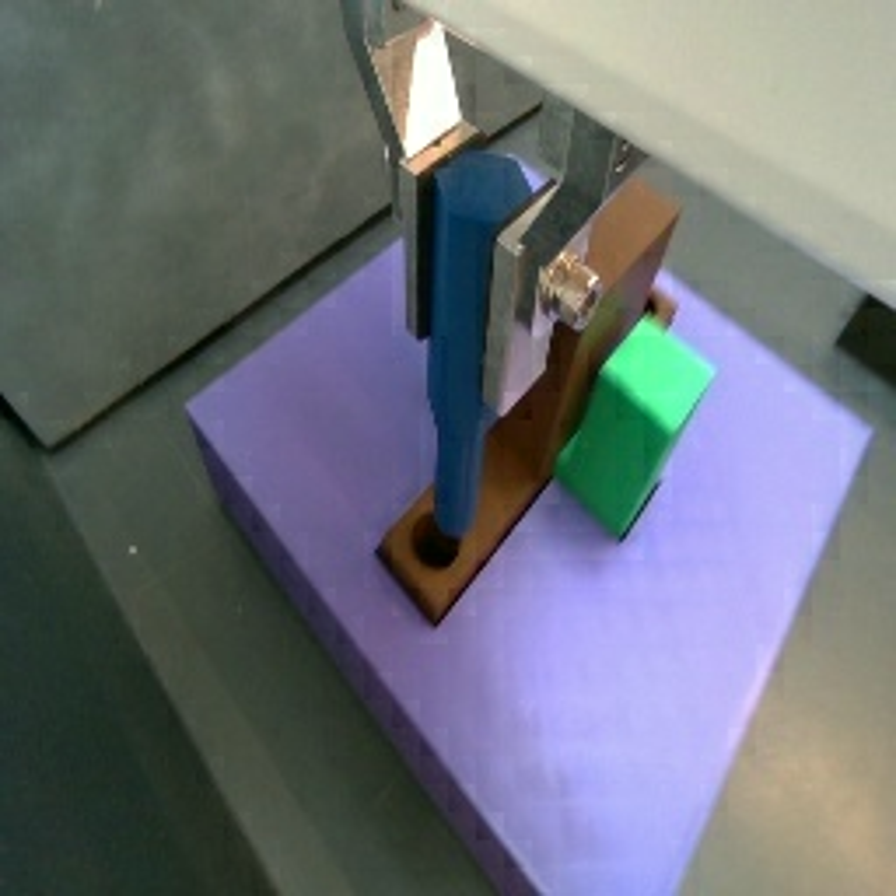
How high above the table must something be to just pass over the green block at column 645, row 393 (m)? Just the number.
0.11
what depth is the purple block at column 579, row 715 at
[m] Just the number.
0.19
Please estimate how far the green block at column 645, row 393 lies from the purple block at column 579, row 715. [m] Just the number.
0.09
